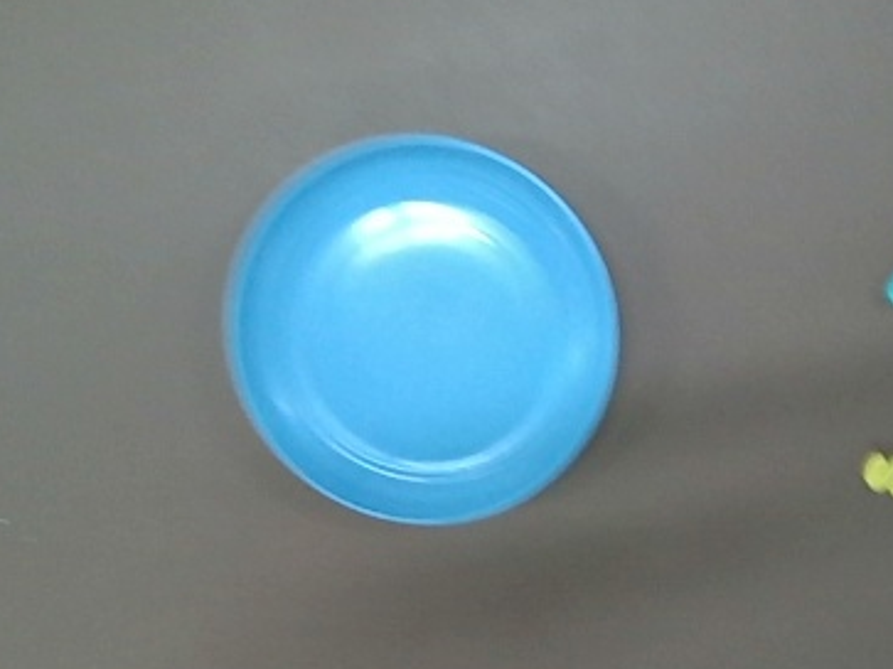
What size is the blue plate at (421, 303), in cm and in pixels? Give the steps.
Real span ~ 19.9 cm
Edge pixels: (282, 190), (562, 470)
Apparent span = sqrt((562 - 282)**2 + (470 - 190)**2) = 396 px
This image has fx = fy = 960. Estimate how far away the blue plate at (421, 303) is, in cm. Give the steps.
Distance from the camera = focal length * real span / apparent span = 960 * 19.9 / 396 = 48.2 cm
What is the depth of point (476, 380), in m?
0.510
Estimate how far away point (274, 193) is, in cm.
49.5
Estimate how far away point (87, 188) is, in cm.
49.4
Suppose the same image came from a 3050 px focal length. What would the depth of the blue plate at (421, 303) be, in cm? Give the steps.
Distance from the camera = focal length * real span / apparent span = 3050 * 19.9 / 396 = 153.3 cm
